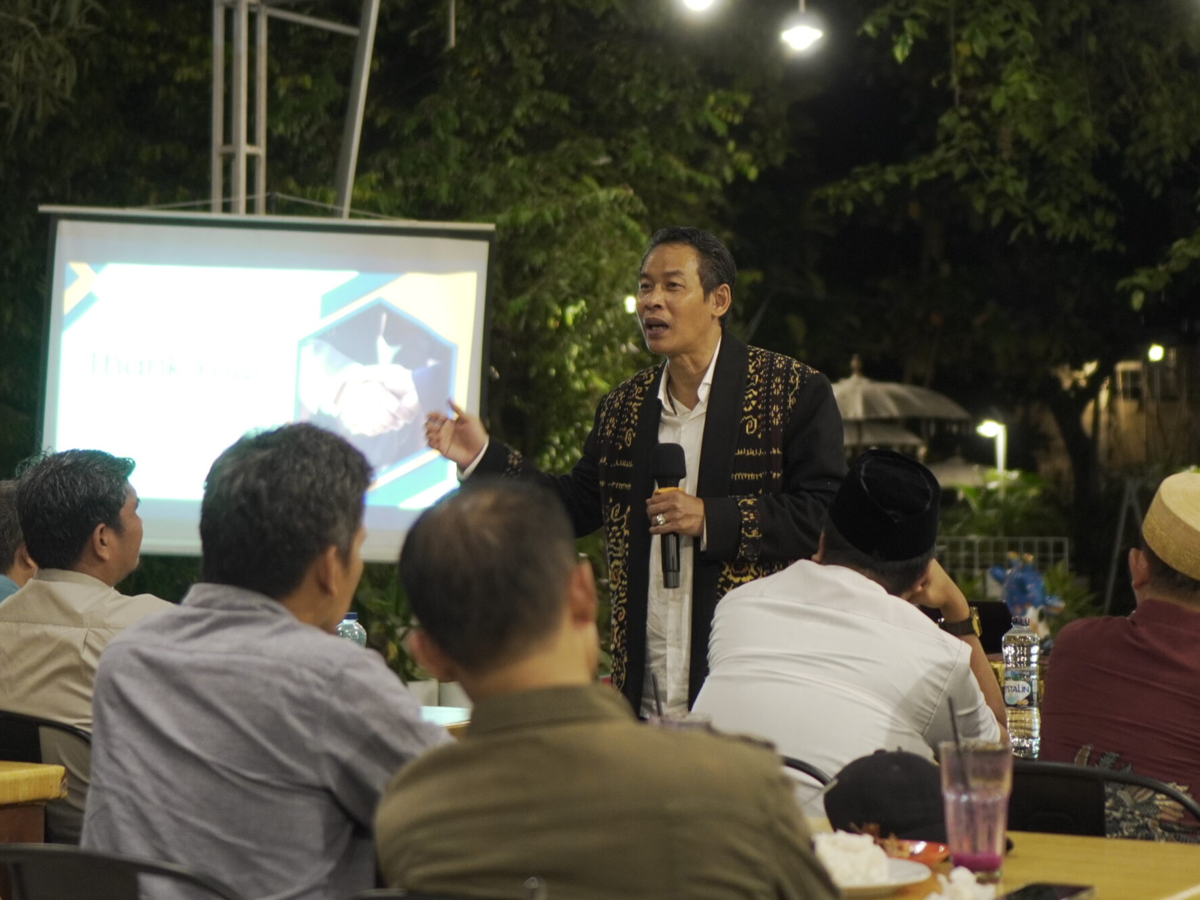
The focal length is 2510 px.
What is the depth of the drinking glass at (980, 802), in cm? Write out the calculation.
Opposite edges: (978, 739), (978, 880)
Physical span ≈ 15.5 cm
Span in pixels = 880 − 739 = 141 px
Depth = focal length × physical span / span in pixels = 2510 × 15.5 / 141 = 275.9 cm
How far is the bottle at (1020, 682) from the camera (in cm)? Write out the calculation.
Opposite edges: (1021, 623), (1020, 757)
Physical span ≈ 22.6 cm
Span in pixels = √((1021 − 1020)² + (757 − 623)²) = 134 px
Depth = focal length × physical span / span in pixels = 2510 × 22.6 / 134 = 423.3 cm
